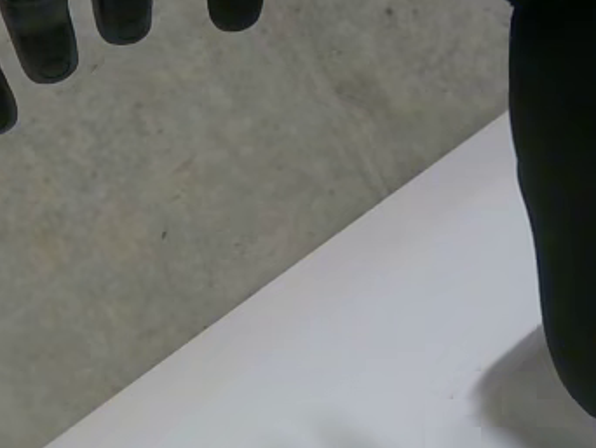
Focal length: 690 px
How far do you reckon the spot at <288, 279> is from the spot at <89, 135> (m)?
0.227 m

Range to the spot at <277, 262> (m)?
0.683 m

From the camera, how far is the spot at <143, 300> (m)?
0.650 m

